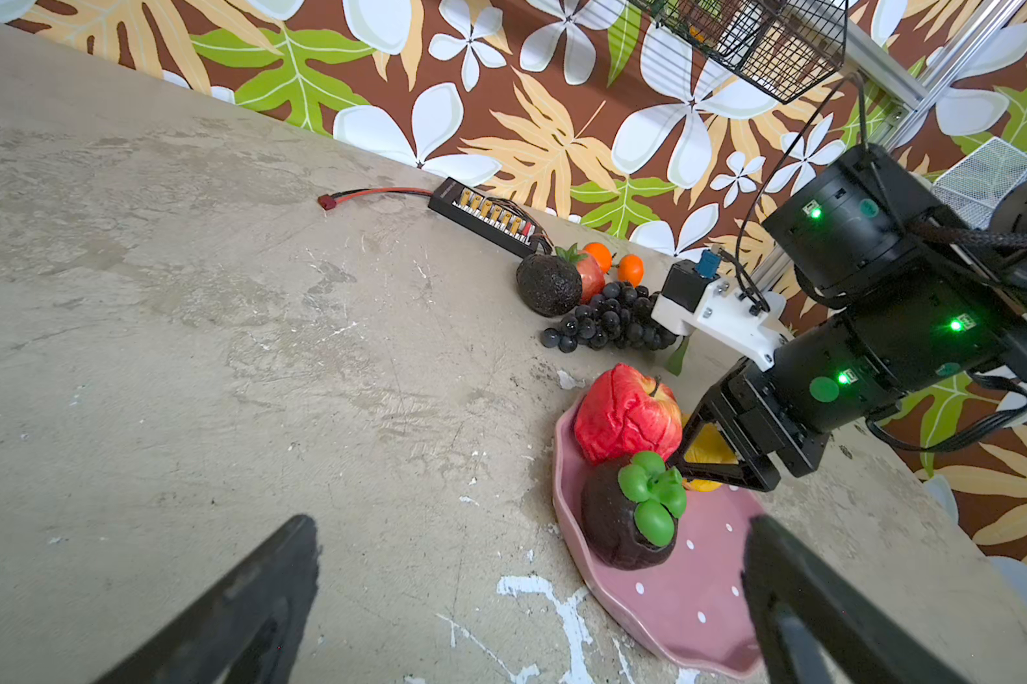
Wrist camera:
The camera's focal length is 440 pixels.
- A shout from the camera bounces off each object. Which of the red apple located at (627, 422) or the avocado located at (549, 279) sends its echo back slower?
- the avocado
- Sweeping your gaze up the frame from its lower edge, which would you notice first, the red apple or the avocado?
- the red apple
